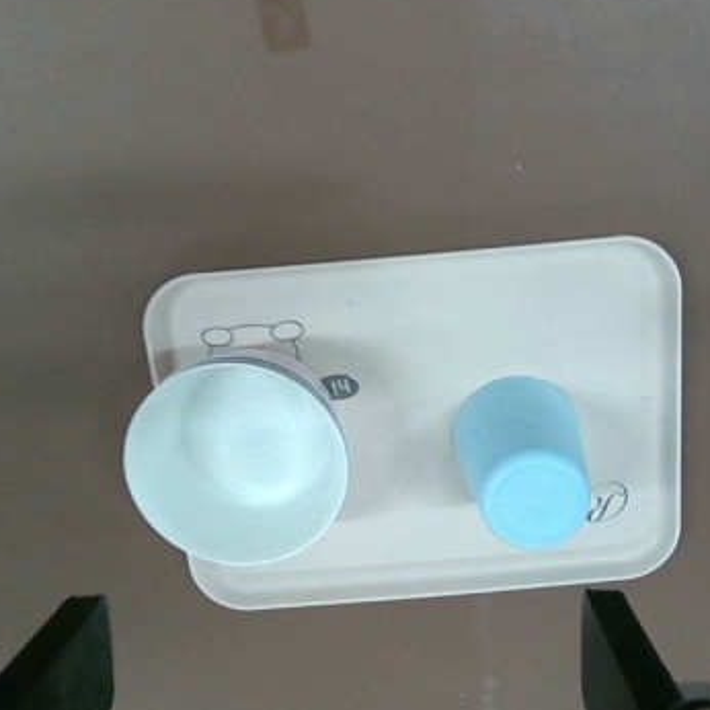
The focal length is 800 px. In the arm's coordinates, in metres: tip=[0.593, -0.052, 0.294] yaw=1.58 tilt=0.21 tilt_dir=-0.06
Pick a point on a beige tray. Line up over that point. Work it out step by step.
Beige tray: at (415, 298)
Spot straight below the gripper: (388, 261)
Offset right in the picture ≈ 0.015 m
Offset up in the picture ≈ -0.022 m
Picture right, in the arm's axes = (cos(yaw), sin(yaw)) = (cos(1.58), sin(1.58)) = (-0.009, 1.000)
Picture up, in the arm's axes = (-sin(yaw), cos(yaw)) = (-1.000, -0.009)
Move = offset right × picture right + offset up × picture up = 0.015 × (-0.009, 1.000) + (-0.022) × (-1.000, -0.009) = (0.022, 0.015) m
Goal = tip + move = (0.593, -0.052) + (0.022, 0.015) = (0.615, -0.037) m
Length of the move = √(0.022² + 0.015²) = 0.027 m
Lined up before moving (within 0.02 m)? 0.027 ≥ 0.02, so no
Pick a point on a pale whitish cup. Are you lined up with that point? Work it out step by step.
Pale whitish cup: at (237, 462)
Spot straight below the gripper: (388, 261)
Offset right in the picture ≈ -0.092 m
Offset up in the picture ≈ -0.115 m
Picture right, in the arm's axes = (cos(yaw), sin(yaw)) = (cos(1.58), sin(1.58)) = (-0.009, 1.000)
Picture up, in the arm's axes = (-sin(yaw), cos(yaw)) = (-1.000, -0.009)
Move = offset right × picture right + offset up × picture up = -0.092 × (-0.009, 1.000) + (-0.115) × (-1.000, -0.009) = (0.116, -0.091) m
Goal = tip + move = (0.593, -0.052) + (0.116, -0.091) = (0.709, -0.143) m
Length of the move = √(0.116² + (-0.091)²) = 0.147 m
Lined up (within 0.02 m)? 0.147 ≥ 0.02, so no
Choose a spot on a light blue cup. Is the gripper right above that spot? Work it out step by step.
Light blue cup: at (520, 462)
Spot straight below the gripper: (388, 261)
Offset right in the picture ≈ 0.065 m
Offset up in the picture ≈ -0.084 m
Picture right, in the arm's axes = (cos(yaw), sin(yaw)) = (cos(1.58), sin(1.58)) = (-0.009, 1.000)
Picture up, in the arm's axes = (-sin(yaw), cos(yaw)) = (-1.000, -0.009)
Move = offset right × picture right + offset up × picture up = 0.065 × (-0.009, 1.000) + (-0.084) × (-1.000, -0.009) = (0.083, 0.066) m
Goal = tip + move = (0.593, -0.052) + (0.083, 0.066) = (0.676, 0.014) m
Length of the move = √(0.083² + 0.066²) = 0.106 m
Lined up (within 0.02 m)? 0.106 ≥ 0.02, so no
